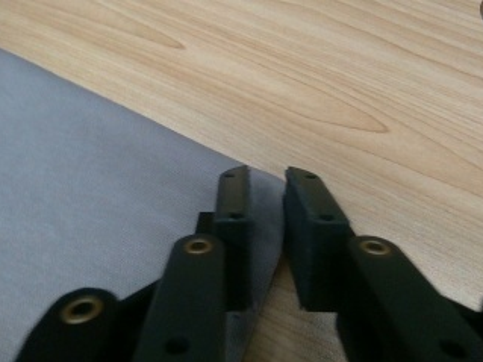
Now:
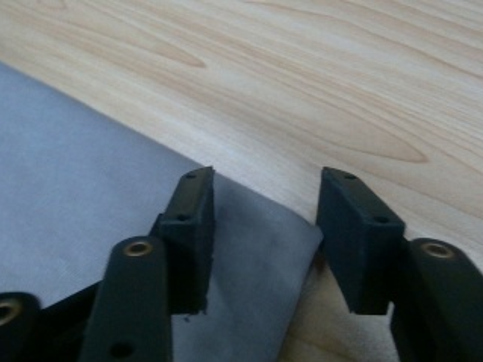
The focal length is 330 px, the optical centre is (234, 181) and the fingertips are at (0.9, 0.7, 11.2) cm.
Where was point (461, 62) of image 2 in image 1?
[415, 48]
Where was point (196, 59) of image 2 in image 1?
[175, 41]
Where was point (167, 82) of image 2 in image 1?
[147, 62]
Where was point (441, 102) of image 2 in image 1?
[399, 81]
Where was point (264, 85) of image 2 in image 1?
[240, 65]
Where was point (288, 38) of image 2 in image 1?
[262, 24]
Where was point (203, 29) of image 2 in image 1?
[181, 14]
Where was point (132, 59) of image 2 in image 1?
[111, 40]
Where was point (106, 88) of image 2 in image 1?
[87, 67]
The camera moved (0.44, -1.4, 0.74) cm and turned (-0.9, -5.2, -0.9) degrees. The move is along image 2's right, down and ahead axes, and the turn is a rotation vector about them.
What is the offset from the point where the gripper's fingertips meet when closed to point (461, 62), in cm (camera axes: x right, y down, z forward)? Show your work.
Same point in image 1: (415, 48)
Lens distortion: small
With the camera's turn undone = (415, 48) rotated by (0.9, 5.2, 0.9) degrees = (460, 37)
Disparity in y = 37 - 62 = -25 px
Pixels from centre = 37 - 181 = -144 px
Depth = (focal length * move down - pixels from centre * move ahead) / disparity = (330 * (-1.4) - (-144) * 0.74) / (-25) = (-462 - (-106.56)) / (-25) = -355.44 / (-25) = 14.2 cm
Right of the camera ≈ 9.9 cm
Down from the camera ≈ -5.2 cm
Offset = (right, down, depth) - fingertips = (9.9, -5.2, 14.2) - (0.9, 0.7, 11.2) = (9.0, -5.9, 3.0) cm
Would closing now pinch that exact spot? no
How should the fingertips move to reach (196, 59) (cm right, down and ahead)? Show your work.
Same point in image 1: (175, 41)
Lens distortion: small
With the camera's turn undone = (175, 41) rotated by (0.9, 5.2, 0.9) degrees = (207, 36)
Disparity in y = 36 - 59 = -23 px
Pixels from centre = 36 - 181 = -145 px
Depth = (focal length * move down - pixels from centre * move ahead) / disparity = (330 * (-1.4) - (-145) * 0.74) / (-23) = (-462 - (-107.3)) / (-23) = -354.7 / (-23) = 15.4 cm
Right of the camera = (x - centre x) * depth / focal length = (196 - 234) * 15.4 / 330 = -1.8 cm
Down from the camera = (y - centre y) * depth / focal length = (59 - 181) * 15.4 / 330 = -5.7 cm
Offset = (right, down, depth) - fingertips = (-1.8, -5.7, 15.4) - (0.9, 0.7, 11.2) = (-2.7, -6.4, 4.2) cm
Would closing now pinch that exact spot? no
